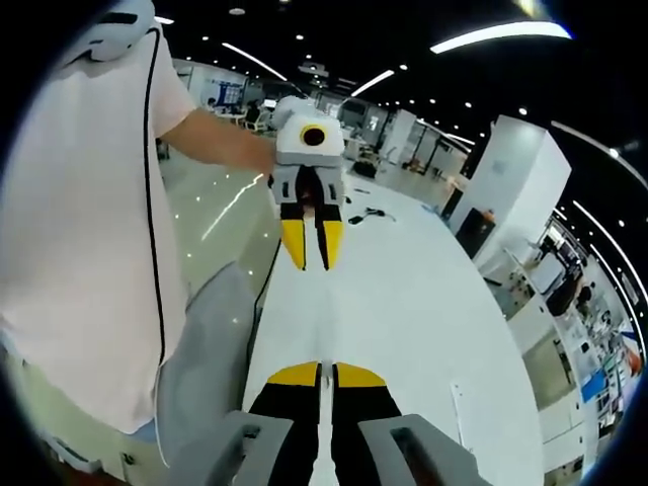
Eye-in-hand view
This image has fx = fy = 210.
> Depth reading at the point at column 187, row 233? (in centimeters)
Around 191.4 cm
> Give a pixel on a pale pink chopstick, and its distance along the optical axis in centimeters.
Not in this picture
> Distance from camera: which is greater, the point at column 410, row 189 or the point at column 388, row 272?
The point at column 410, row 189
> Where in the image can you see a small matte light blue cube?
No small matte light blue cube in this image
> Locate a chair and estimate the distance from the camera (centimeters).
column 208, row 344, 33.1 cm
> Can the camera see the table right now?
Yes
